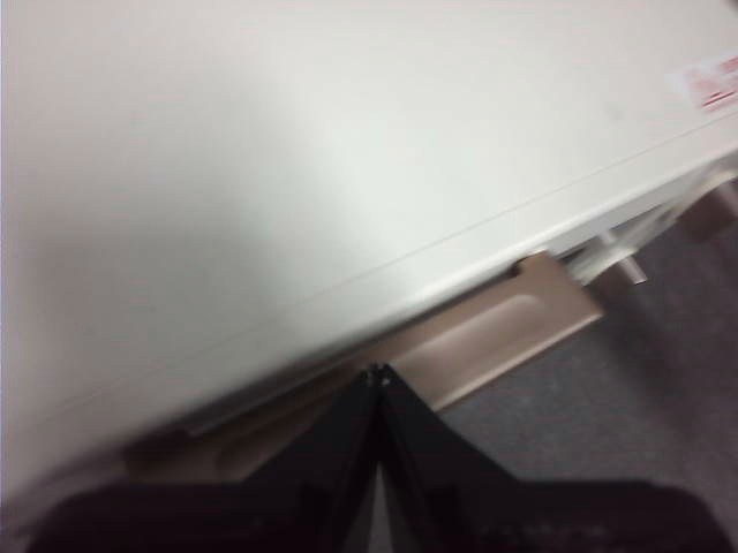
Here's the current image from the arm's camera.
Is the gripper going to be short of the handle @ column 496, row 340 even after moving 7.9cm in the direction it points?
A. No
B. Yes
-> A.
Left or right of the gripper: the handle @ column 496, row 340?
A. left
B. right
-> B.
